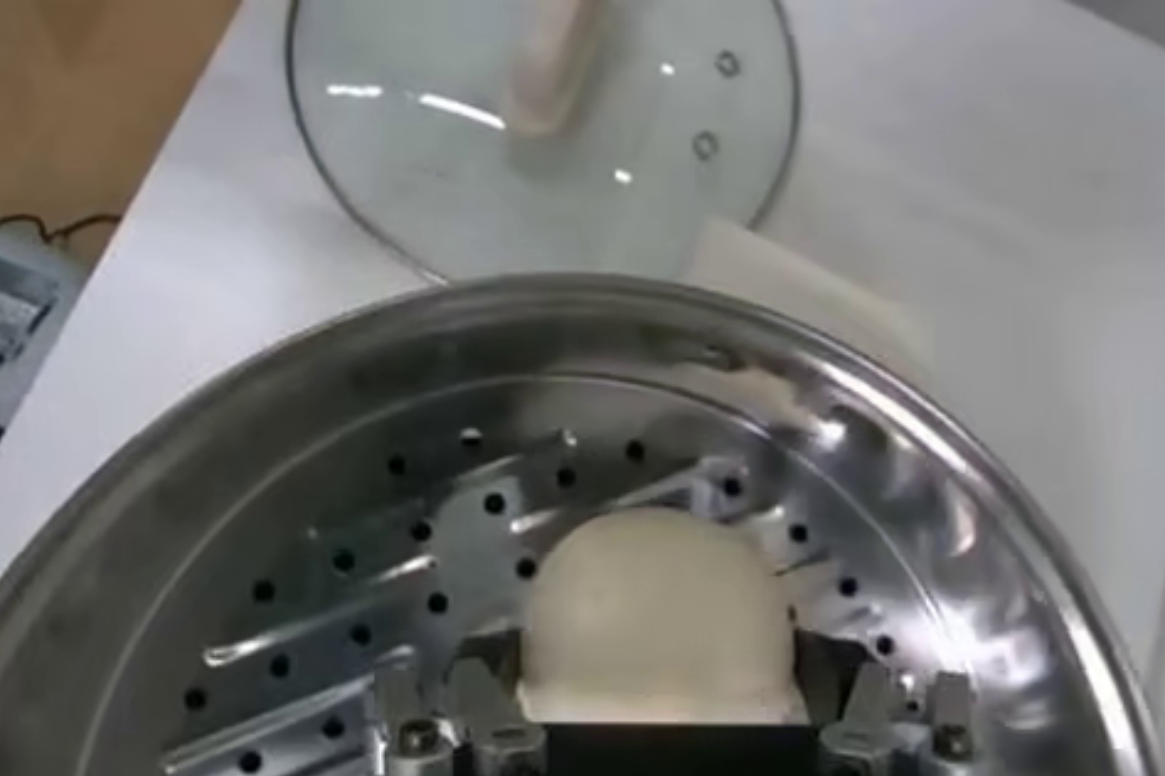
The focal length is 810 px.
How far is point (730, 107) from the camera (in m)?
0.455
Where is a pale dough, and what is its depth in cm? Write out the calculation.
Pixel: (653, 617)
Edges: (523, 617), (791, 617)
Apparent size = 791 - 523 = 268 px
True size ~ 7.6 cm
Depth = focal length * true size / apparent size = 810 * 7.6 / 268 = 23.0 cm
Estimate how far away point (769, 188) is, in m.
0.450
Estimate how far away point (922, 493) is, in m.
0.230
